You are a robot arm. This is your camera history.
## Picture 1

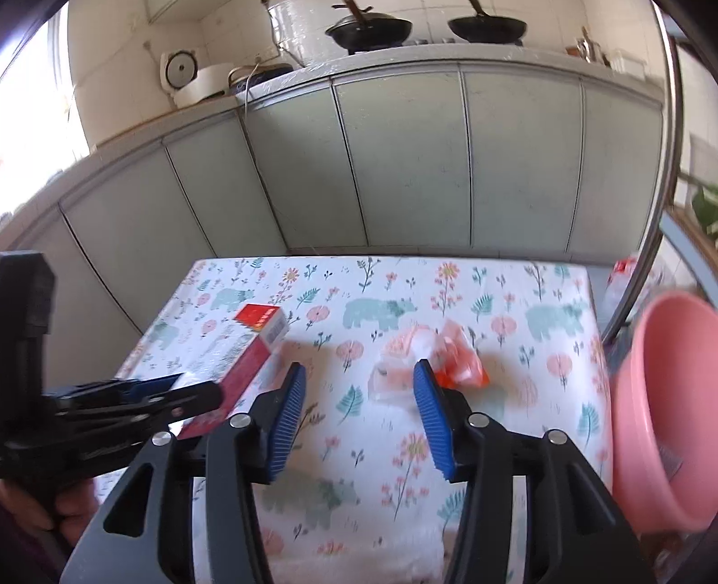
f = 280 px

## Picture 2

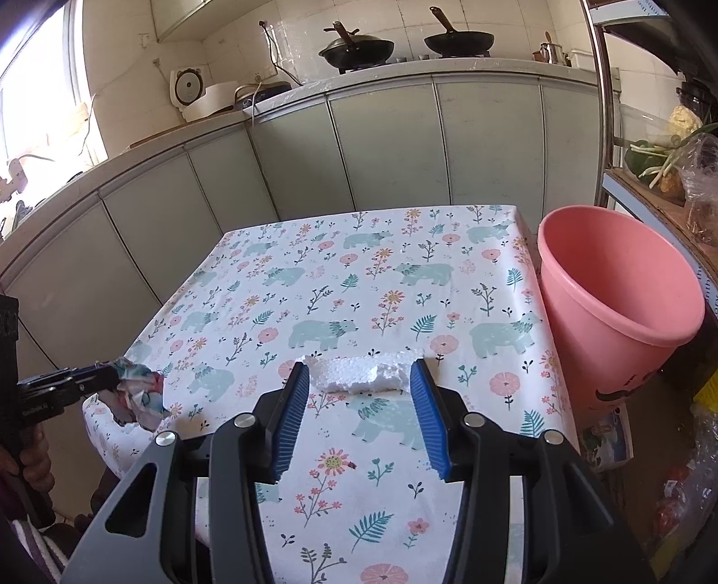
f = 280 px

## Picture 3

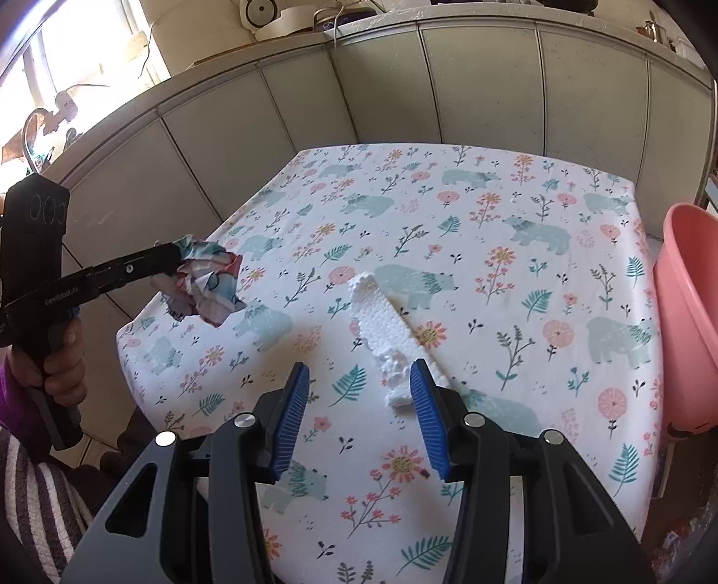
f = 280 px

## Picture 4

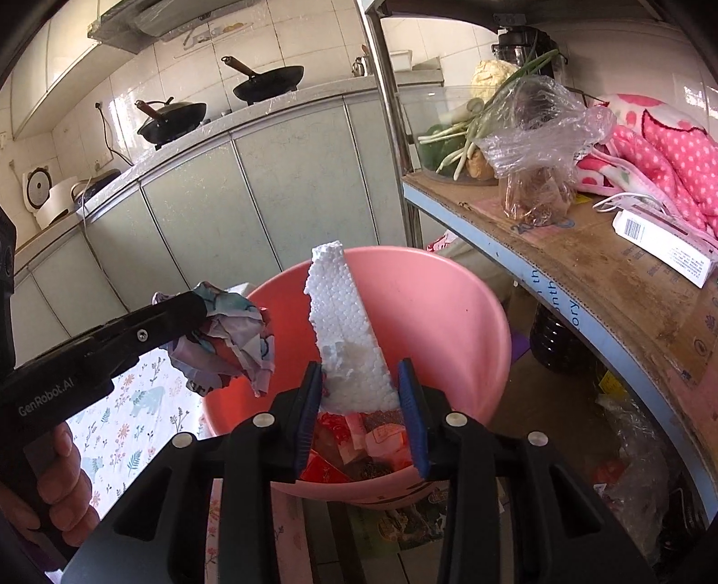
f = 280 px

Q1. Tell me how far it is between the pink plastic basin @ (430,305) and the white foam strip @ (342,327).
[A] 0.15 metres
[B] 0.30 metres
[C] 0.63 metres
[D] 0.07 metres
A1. A

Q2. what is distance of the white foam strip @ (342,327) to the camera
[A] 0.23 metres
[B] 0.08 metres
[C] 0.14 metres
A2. C

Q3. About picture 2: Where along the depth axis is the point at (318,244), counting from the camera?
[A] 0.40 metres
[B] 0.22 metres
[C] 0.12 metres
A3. A

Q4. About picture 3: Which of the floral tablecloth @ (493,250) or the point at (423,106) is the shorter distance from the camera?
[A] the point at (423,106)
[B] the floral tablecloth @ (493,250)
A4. B

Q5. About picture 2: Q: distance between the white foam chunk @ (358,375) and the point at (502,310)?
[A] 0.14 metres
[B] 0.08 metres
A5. A

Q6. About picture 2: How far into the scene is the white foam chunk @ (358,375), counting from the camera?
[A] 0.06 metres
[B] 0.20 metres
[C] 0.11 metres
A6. B

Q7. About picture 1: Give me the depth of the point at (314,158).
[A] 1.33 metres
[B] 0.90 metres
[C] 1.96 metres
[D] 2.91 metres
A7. B

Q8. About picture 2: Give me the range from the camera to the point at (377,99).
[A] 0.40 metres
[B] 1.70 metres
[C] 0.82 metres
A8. C

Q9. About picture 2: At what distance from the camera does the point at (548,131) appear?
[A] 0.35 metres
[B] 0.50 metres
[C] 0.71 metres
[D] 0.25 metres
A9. C

